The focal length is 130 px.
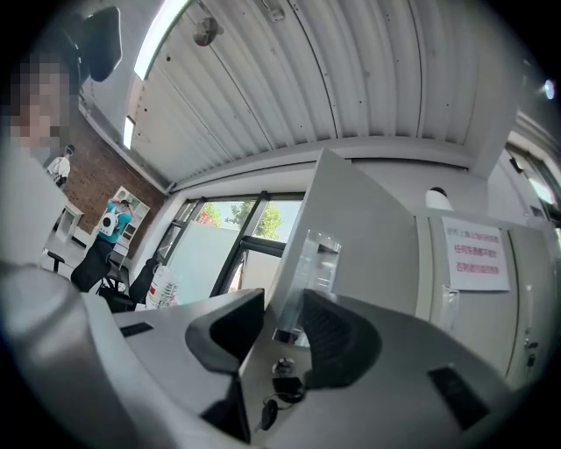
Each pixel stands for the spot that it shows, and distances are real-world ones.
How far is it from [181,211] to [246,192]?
233.9 cm

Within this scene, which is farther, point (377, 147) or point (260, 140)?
point (260, 140)

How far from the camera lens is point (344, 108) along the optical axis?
816 mm

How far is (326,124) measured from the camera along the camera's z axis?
3.254 ft

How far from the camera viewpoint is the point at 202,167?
2.148m

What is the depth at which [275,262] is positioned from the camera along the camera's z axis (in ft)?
3.982

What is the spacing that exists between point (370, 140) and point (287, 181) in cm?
87.1

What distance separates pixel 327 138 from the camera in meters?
1.110

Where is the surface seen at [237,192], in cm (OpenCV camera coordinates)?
(-68.7, -48.2, 191.6)

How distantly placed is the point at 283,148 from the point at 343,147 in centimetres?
64.1

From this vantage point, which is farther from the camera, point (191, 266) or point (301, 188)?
point (191, 266)

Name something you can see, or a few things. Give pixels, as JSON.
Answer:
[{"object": "clear handle", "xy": [313, 262]}, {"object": "door", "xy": [369, 229]}]

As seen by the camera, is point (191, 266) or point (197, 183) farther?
point (197, 183)

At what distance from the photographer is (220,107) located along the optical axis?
1.072m

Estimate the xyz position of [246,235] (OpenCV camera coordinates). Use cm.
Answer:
(-39.0, 12.2, 141.4)

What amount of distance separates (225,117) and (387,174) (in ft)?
5.519

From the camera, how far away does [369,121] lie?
82.5 centimetres

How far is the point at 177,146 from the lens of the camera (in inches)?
70.53
